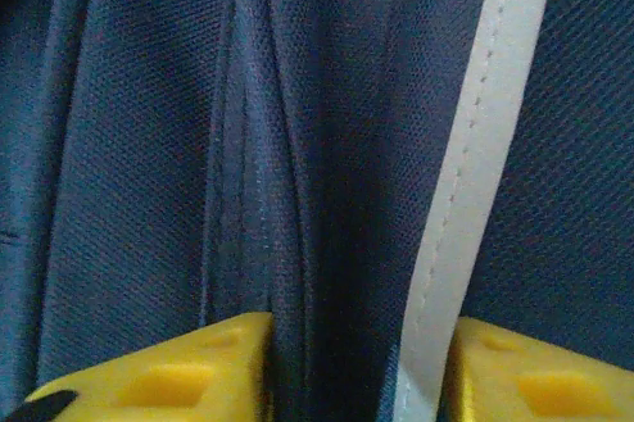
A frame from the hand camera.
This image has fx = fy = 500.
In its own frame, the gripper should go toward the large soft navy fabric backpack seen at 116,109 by 51 mm to the left and 36 mm up.
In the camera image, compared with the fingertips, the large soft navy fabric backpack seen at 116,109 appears higher.
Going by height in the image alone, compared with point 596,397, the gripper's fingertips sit higher.
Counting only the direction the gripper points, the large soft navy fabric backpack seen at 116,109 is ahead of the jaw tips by 27 mm.
